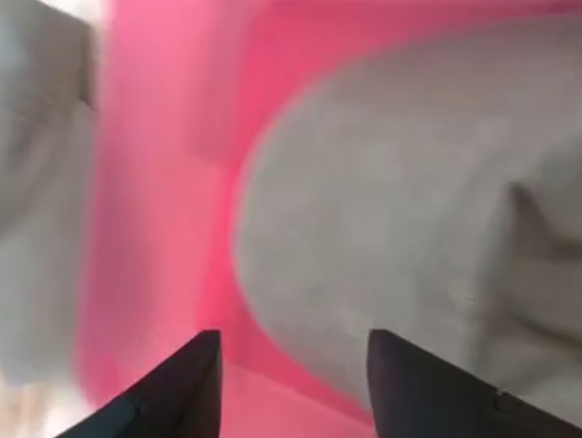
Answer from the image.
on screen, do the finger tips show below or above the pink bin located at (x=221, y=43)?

Below.

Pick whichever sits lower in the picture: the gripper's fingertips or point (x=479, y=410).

Point (x=479, y=410).

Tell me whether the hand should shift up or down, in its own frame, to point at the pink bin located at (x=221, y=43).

Up.

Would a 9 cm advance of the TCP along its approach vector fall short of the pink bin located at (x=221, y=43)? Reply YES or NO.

YES.

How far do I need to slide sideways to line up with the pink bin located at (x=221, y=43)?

Left: 24 mm.

